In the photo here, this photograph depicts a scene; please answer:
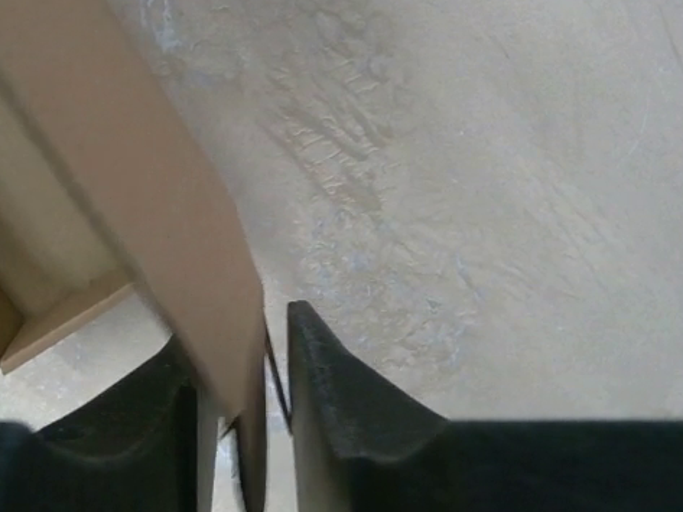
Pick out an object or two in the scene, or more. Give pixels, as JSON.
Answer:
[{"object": "wall", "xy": [114, 137]}]

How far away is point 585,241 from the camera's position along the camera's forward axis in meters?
0.299

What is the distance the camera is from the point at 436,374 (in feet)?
0.945

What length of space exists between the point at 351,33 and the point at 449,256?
103 mm

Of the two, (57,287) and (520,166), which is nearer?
(57,287)

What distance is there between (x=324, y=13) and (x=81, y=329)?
16.0 cm

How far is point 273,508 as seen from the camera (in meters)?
0.275

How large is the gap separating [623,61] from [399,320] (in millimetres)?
151

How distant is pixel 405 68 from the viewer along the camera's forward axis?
26.3 centimetres

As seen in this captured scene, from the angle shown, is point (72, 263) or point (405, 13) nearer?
point (72, 263)

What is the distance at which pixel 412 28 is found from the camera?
262 mm

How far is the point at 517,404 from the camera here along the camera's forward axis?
0.302 meters

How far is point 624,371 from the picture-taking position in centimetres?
31.6

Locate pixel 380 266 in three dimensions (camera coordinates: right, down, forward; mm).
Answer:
(16, 4, 273)

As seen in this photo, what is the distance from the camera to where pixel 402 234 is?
0.274m

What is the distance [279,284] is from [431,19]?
0.126m

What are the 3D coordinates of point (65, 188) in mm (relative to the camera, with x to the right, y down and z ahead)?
(-107, -26, 231)

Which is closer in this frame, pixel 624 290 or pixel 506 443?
pixel 506 443
